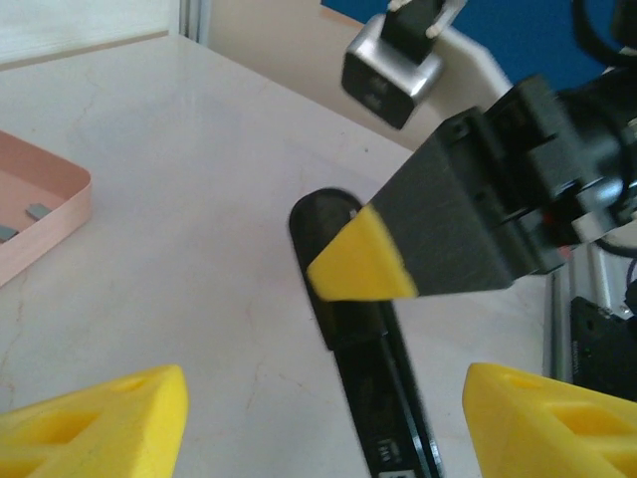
**Please estimate how far point (216,203) lies from the stapler located at (376,398).
a: 11.4 centimeters
b: 51.5 centimeters
c: 31.1 centimeters
d: 18.8 centimeters**
c: 31.1 centimeters

**Give the 3D distance separating point (179,144) and point (598,221).
a: 75.6 centimeters
b: 44.4 centimeters**
b: 44.4 centimeters

**What's the z-distance of point (497,329) from the camera?
a: 40.0 centimeters
b: 63.7 centimeters**
a: 40.0 centimeters

**depth from camera for the stapler located at (376,398)
a: 23.3 centimeters
b: 15.4 centimeters**
b: 15.4 centimeters

